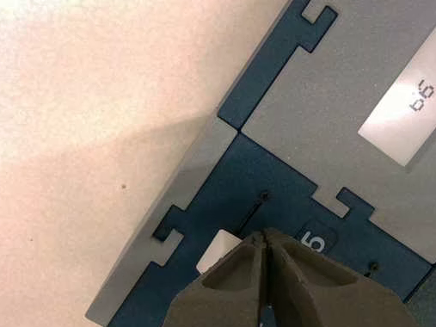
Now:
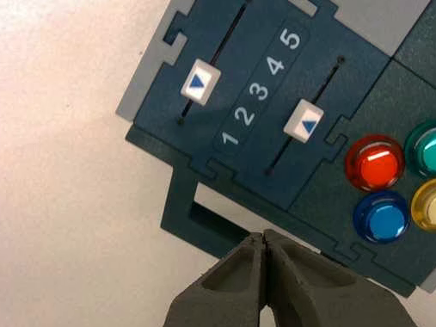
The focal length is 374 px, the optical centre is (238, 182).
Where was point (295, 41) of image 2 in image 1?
[319, 245]
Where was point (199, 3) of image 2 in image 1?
[202, 196]
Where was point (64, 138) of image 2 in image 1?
[23, 275]
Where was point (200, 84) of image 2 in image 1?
hidden
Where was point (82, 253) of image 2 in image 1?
out of view
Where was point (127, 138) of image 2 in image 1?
out of view
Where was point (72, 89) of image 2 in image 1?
[38, 221]
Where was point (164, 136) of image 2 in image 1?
out of view
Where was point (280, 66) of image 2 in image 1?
hidden
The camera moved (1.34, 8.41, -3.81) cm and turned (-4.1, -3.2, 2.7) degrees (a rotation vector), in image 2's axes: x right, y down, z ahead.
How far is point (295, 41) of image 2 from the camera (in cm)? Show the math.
Same point in image 1: (319, 245)
Lens distortion: small
Corrected for the turn = (319, 245) rotated by (4.1, 3.2, -2.7) degrees = (343, 214)
Parallax in y = 214 − 41 = 173 px
Pixels from centre = 214 − 182 = 32 px
Depth = (focal length × move down − pixels from centre × move ahead) ÷ parallax = (374 × 8.41 − 32 × (-3.81)) ÷ 173 = (3145.34 − (-121.92)) ÷ 173 = 3267.26 ÷ 173 = 18.9 cm
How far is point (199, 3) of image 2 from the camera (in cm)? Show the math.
Same point in image 1: (202, 196)
Lens distortion: small
Corrected for the turn = (202, 196) rotated by (4.1, 3.2, -2.7) degrees = (223, 170)
Parallax in y = 170 − 3 = 167 px
Pixels from centre = 170 − 182 = -12 px
Depth = (focal length × move down − pixels from centre × move ahead) ÷ parallax = (374 × 8.41 − (-12) × (-3.81)) ÷ 167 = (3145.34 − 45.72) ÷ 167 = 3099.62 ÷ 167 = 18.6 cm
